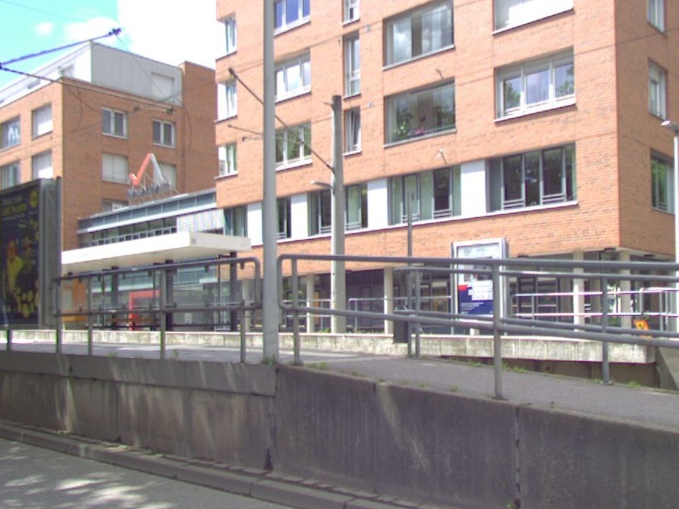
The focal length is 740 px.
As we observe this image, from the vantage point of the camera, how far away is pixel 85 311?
880 centimetres

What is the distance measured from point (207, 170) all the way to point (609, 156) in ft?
113

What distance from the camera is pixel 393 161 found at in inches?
1045

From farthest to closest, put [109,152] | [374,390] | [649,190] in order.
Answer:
1. [109,152]
2. [649,190]
3. [374,390]

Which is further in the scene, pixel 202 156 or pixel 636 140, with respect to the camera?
pixel 202 156

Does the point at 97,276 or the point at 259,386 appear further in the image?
the point at 97,276

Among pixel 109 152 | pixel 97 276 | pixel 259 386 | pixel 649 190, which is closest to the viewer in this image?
pixel 259 386

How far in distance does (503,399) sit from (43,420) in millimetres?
6338

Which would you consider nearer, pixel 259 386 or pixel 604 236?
pixel 259 386

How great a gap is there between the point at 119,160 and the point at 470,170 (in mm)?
28745

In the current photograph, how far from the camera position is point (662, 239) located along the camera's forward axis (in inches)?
909

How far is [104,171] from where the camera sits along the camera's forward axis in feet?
152

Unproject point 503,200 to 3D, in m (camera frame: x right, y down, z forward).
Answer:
(5.28, -1.67, 23.86)

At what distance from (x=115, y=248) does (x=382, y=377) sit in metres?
20.1

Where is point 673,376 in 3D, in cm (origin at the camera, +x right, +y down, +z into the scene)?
(561, 198, 1215)

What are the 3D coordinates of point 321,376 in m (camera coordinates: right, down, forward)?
(-0.14, 0.93, 5.81)

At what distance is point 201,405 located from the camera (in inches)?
266

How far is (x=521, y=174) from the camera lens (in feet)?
76.6

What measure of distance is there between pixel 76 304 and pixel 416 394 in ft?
16.8

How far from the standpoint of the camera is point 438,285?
2618cm

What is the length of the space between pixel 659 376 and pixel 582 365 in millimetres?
1479

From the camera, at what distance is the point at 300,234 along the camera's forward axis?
29.8 meters

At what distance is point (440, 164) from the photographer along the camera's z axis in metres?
25.2
